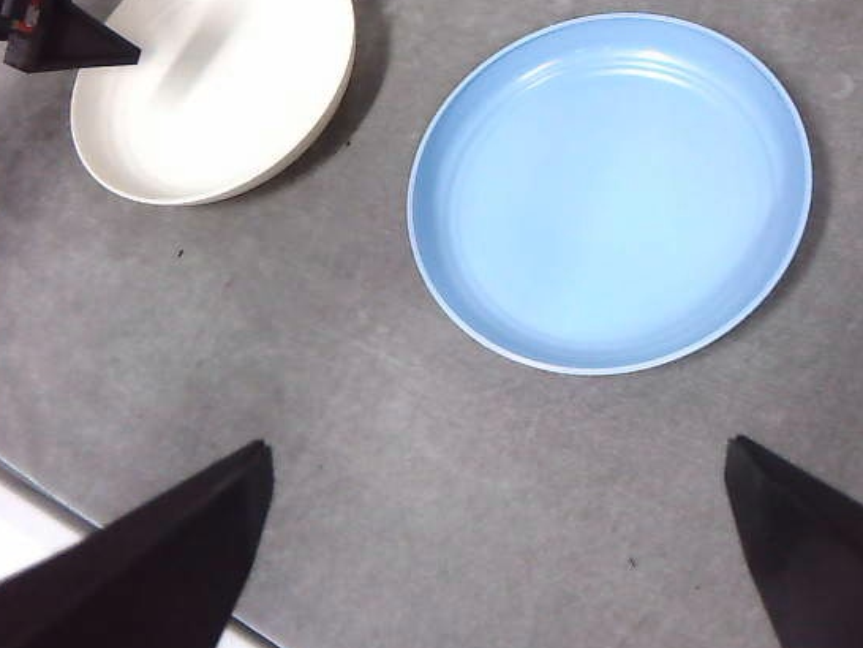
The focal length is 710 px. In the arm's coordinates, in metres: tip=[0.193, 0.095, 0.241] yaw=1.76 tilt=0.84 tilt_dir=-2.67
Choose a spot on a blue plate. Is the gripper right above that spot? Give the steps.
Blue plate: at (614, 192)
Spot straight below the gripper: (643, 557)
Offset right in the image ≈ 0.000 m
Offset up in the image ≈ 0.179 m
Image right, in the arm's axes = (cos(yaw), sin(yaw)) = (cos(1.76), sin(1.76)) = (-0.188, 0.982)
Image up, in the arm's axes = (-sin(yaw), cos(yaw)) = (-0.982, -0.188)
Move = offset right · image right + offset up · image up = 0.000 · (-0.188, 0.982) + 0.179 · (-0.982, -0.188) = (-0.176, -0.034) m
Goal = tip + move = (0.193, 0.095) + (-0.176, -0.034) = (0.017, 0.061) m
Distance to move = √((-0.176)² + (-0.034)²) = 0.179 m
Lined up (within 0.02 m)? 0.179 ≥ 0.02, so no
